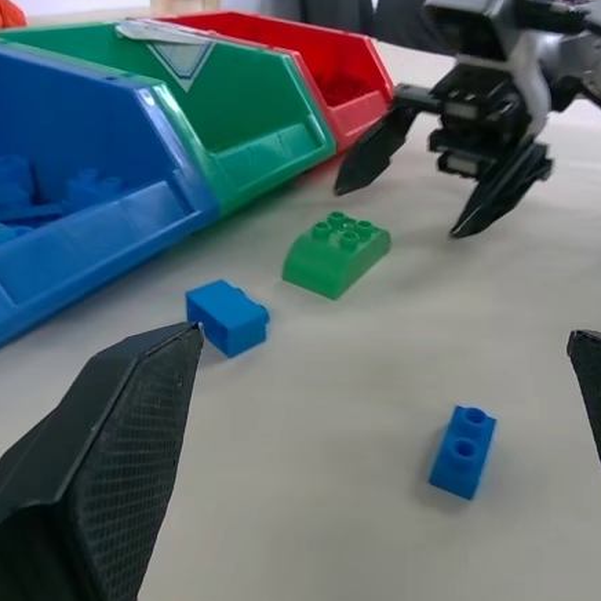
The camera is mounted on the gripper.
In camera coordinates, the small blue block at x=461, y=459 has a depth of 17 centimetres.
